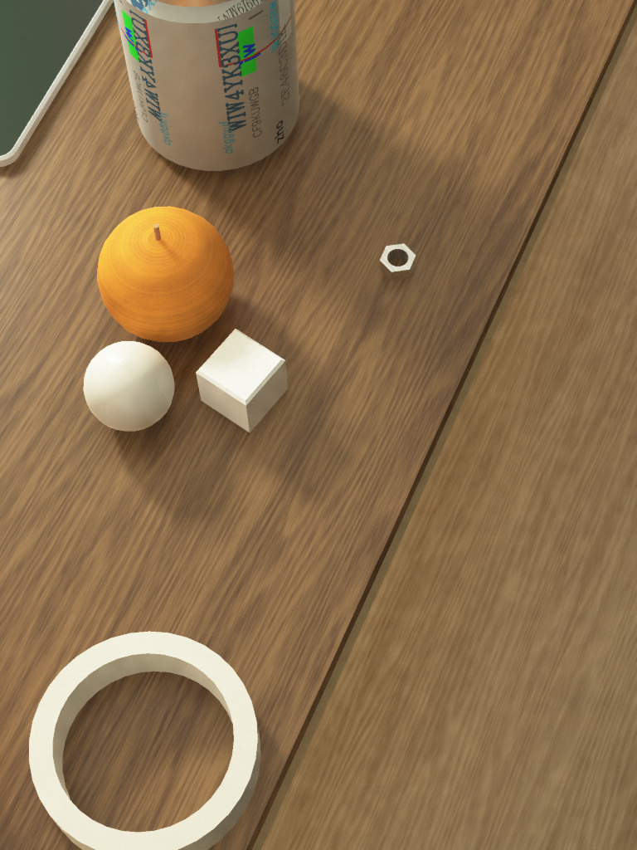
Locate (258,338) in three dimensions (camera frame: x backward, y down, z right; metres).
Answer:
(-0.738, -0.043, -0.030)

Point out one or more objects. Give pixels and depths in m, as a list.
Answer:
- nut [399,254]: 0.756 m
- cube [242,380]: 0.692 m

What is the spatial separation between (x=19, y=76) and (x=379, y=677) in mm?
696

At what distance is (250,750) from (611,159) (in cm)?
111.2

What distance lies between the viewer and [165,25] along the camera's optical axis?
688 mm

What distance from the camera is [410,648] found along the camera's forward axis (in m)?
1.34

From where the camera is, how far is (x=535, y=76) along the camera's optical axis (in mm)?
813

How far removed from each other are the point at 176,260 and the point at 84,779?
0.779ft

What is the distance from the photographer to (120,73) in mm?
820

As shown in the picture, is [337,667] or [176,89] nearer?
[337,667]

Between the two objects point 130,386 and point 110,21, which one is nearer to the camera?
point 130,386

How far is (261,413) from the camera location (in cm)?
71.1

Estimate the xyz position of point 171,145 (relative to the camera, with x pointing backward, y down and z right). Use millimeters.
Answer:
(-771, -145, -77)

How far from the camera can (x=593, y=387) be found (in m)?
1.46

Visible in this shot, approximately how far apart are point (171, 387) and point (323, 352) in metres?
0.08

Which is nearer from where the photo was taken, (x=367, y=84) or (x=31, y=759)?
(x=31, y=759)

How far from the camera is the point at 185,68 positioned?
71.1cm

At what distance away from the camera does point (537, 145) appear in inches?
31.14
